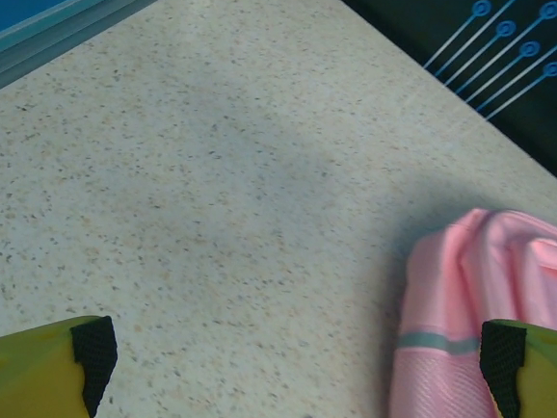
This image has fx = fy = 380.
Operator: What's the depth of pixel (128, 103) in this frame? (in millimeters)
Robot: I'd say 292 mm.
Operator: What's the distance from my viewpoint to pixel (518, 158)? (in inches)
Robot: Roughly 18.5 in from the viewpoint.
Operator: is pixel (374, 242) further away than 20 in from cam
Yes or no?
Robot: No
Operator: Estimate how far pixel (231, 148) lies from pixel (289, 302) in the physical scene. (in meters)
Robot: 0.132 m
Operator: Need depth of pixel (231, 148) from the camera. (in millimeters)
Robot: 310 mm or so.
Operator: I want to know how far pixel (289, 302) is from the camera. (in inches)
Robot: Roughly 10.8 in from the viewpoint.
